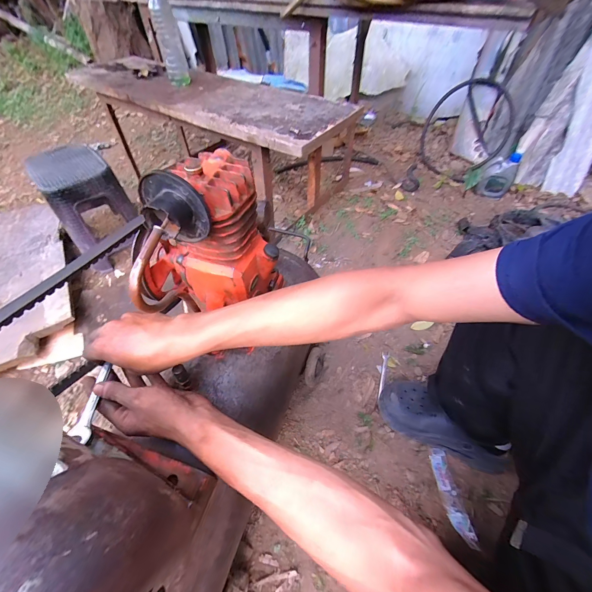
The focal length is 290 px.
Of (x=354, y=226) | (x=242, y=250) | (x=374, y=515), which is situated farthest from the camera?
(x=354, y=226)

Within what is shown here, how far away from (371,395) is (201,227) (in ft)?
1.888

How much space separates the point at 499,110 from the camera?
1250mm

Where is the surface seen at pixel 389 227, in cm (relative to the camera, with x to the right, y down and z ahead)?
(36.5, -26.7, 112.1)

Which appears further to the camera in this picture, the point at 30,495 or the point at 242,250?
the point at 242,250

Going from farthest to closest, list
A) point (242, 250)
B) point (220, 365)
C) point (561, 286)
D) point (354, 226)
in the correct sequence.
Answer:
point (354, 226)
point (220, 365)
point (242, 250)
point (561, 286)

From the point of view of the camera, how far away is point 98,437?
312mm

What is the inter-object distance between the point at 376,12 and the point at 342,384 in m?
0.828

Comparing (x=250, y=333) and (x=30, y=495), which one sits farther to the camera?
(x=250, y=333)

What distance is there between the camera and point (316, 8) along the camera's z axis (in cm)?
67.6

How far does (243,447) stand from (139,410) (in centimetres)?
11.8

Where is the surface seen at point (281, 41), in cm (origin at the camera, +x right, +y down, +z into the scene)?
(-9.1, -160.7, 180.8)

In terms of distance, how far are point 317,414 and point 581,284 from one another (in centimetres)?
55.7

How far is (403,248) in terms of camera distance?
40.30 inches

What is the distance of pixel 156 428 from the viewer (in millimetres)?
305

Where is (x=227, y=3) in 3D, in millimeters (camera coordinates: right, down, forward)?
(-188, -802, 787)

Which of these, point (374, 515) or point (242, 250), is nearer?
point (374, 515)

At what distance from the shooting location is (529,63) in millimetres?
1146

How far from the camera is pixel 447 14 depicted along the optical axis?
21.38 inches

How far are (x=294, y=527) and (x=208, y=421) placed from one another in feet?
0.430

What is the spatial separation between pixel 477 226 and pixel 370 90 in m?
1.291

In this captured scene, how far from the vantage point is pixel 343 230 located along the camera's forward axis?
1113 millimetres

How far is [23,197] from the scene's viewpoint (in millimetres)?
1278
